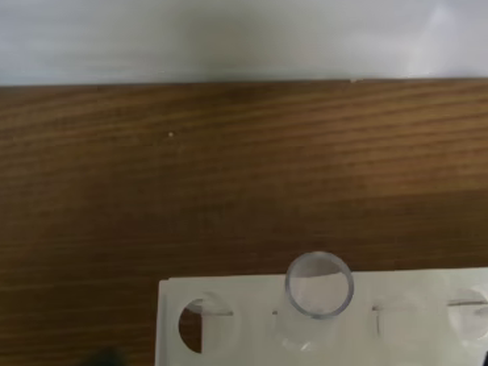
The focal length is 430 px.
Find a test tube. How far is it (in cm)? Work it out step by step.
Pixel: (301, 311)
Opposite edges: (284, 294), (344, 309)
Apparent size = √((344 - 284)² + (309 - 294)²) = 62 px
Real size ≈ 2.0 cm
Distance from the camera = focal length × real size / apparent size = 430 × 2.0 / 62 = 13.9 cm
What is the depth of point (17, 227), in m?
0.234
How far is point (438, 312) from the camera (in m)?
0.140
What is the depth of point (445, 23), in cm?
24.1
